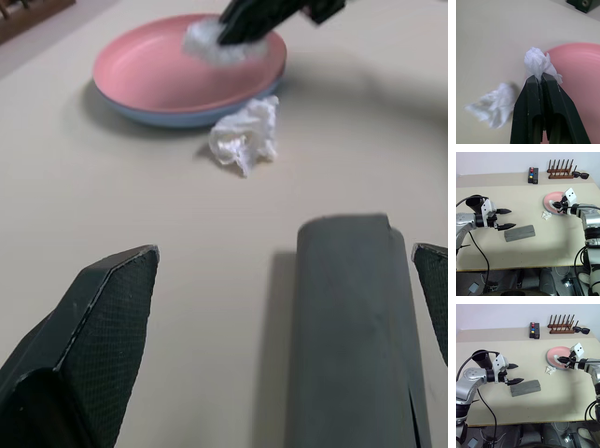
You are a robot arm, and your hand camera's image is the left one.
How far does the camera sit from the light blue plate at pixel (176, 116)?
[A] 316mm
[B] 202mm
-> [A] 316mm
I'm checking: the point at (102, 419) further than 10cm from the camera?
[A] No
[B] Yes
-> [A] No
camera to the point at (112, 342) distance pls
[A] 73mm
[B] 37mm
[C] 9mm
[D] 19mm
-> [A] 73mm
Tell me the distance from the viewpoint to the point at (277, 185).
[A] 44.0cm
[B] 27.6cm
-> [B] 27.6cm
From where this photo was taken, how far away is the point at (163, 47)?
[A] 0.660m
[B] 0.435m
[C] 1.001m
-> [B] 0.435m
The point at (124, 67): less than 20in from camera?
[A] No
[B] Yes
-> [B] Yes
